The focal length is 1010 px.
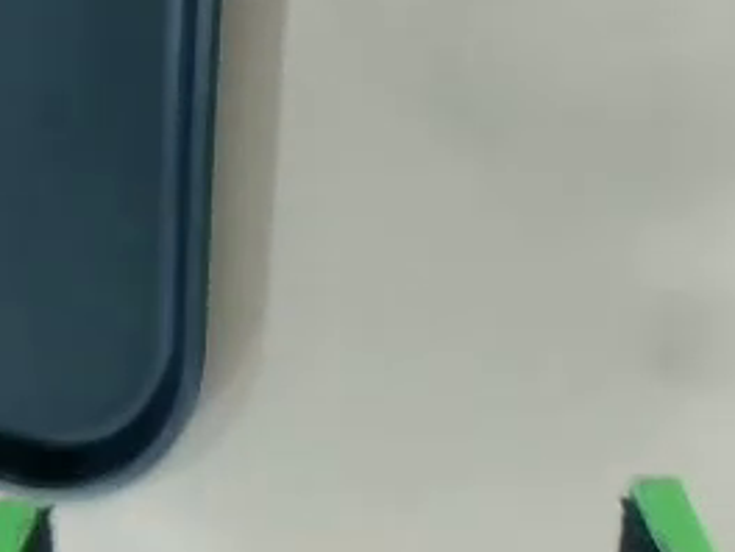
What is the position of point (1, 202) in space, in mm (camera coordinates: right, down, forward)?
(-102, -20, 268)

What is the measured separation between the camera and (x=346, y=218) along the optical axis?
0.814 feet

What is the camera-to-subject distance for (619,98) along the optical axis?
0.225 m

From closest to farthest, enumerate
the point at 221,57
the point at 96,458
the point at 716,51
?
the point at 716,51, the point at 221,57, the point at 96,458

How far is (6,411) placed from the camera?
28.9 cm

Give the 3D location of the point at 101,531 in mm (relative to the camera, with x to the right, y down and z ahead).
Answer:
(-81, 79, 297)

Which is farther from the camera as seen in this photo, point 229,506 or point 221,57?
point 229,506

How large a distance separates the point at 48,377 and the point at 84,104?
0.082 m

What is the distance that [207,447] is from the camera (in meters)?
0.278

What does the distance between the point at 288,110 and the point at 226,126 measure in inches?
0.65

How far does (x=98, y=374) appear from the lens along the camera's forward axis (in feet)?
0.908

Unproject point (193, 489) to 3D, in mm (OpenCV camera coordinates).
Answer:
(-50, 62, 284)

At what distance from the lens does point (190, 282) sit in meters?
0.252

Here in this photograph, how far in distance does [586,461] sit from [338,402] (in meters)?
0.066

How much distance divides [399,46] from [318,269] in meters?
0.060

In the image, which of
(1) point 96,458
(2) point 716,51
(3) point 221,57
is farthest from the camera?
(1) point 96,458

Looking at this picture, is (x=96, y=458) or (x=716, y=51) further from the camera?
(x=96, y=458)

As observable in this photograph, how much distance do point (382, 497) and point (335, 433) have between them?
2.2 centimetres

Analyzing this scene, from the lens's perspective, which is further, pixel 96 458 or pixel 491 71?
pixel 96 458

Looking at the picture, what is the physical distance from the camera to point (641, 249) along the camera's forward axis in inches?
9.20

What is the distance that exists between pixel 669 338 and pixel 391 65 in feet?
0.309

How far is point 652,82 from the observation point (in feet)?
0.727

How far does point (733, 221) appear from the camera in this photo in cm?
22.7
